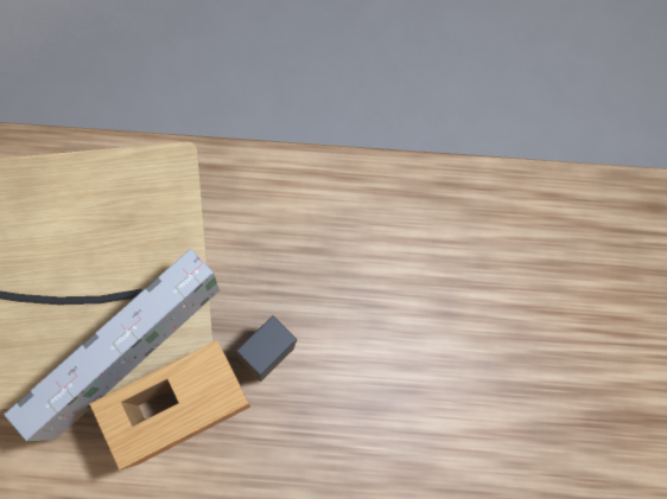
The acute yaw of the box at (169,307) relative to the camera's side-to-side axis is 44°.
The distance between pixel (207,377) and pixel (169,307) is 58 mm.
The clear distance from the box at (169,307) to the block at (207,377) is 11 mm.
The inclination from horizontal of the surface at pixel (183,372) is 0°.
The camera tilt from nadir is 15°.
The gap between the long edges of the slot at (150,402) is 20 mm.
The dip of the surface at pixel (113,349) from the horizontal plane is 0°.
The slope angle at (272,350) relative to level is 1°.
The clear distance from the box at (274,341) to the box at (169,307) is 53 mm.
